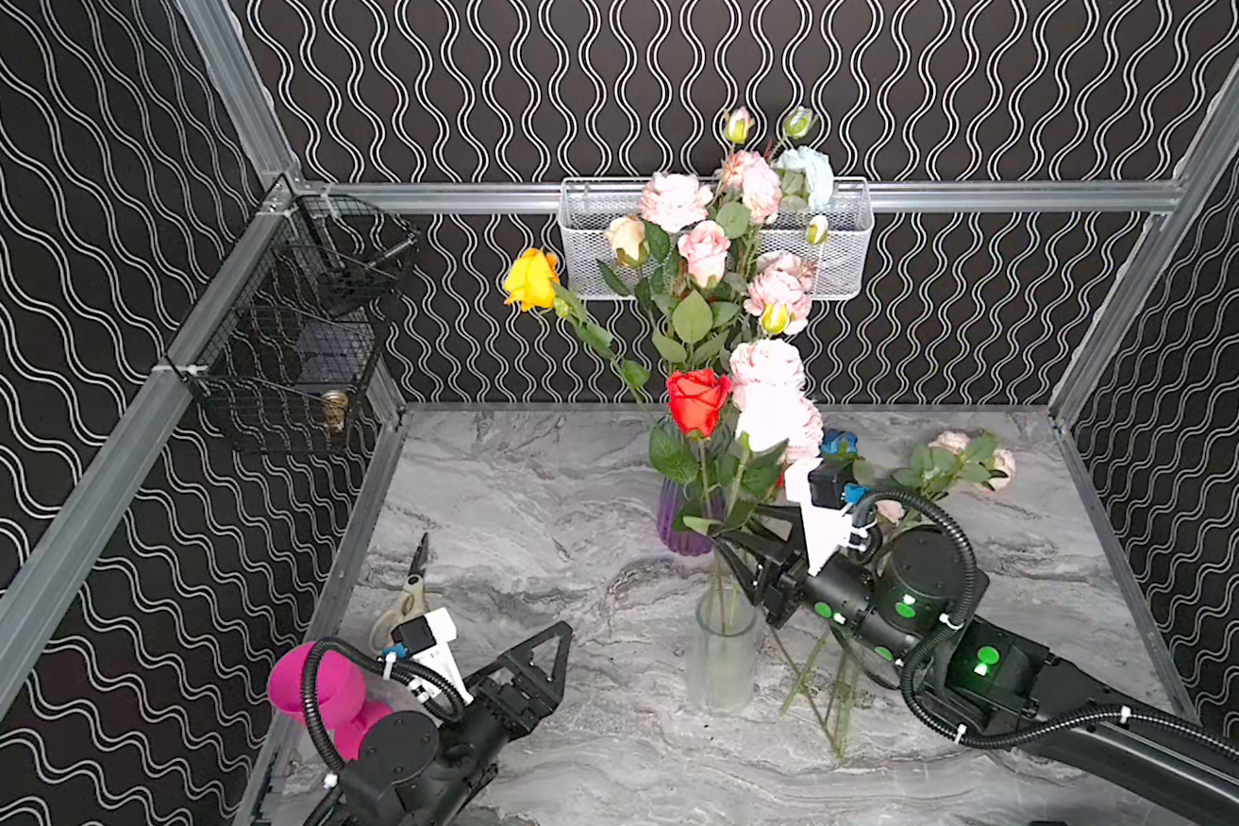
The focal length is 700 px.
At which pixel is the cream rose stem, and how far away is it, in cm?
(627, 236), 81.0 cm
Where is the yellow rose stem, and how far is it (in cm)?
(530, 275), 77.7 cm
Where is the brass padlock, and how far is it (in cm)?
(334, 400), 83.0 cm
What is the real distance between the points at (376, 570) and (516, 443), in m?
0.299
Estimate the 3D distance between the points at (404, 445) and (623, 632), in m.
0.516
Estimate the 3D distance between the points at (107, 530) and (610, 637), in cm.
55.3
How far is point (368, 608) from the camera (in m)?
0.985
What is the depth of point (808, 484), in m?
0.549
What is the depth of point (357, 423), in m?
1.172
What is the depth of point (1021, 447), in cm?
117.1
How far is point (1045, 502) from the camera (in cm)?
110.5
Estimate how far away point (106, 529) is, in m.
0.613
